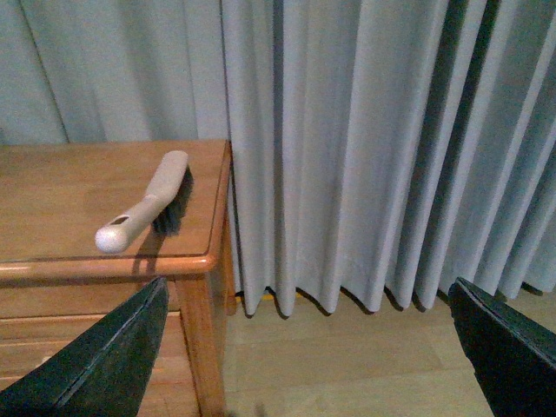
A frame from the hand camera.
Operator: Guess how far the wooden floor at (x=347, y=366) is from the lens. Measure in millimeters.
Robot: That's 919 mm.
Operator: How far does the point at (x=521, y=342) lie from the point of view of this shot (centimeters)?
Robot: Close to 7.4 cm.
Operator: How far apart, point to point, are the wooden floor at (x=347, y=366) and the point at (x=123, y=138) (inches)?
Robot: Straight line: 30.9 in.
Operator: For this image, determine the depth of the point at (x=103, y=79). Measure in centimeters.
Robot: Somewhere near 65.0 cm.
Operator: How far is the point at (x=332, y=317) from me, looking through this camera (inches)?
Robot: 42.6 in from the camera.
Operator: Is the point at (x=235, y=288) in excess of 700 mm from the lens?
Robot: Yes.
